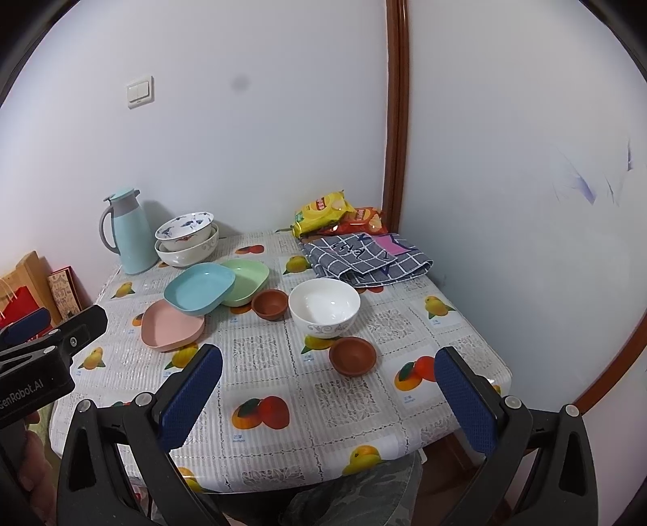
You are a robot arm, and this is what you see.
Along the viewing direction, how far away is pixel column 521, row 316?

0.421 m from the camera.

Along the viewing direction, how far away is pixel column 299, row 411?

0.309 m from the camera.

Along the viewing direction, how far away is pixel column 354, row 84?

0.615 m from the camera.

Along the viewing direction, how far away is pixel column 492, row 317?

0.507 m from the camera.

Along the viewing direction, how far away is pixel column 339, row 308?

0.458 m from the camera.

Along the viewing direction, how far away is pixel column 320, row 217?

0.675 m from the camera.

how far away is pixel column 198, row 274 from the camera in this shot

Maybe 0.498 m.

Quick check: how far is pixel column 354, row 84 from pixel column 521, row 316?

Around 0.796 m.

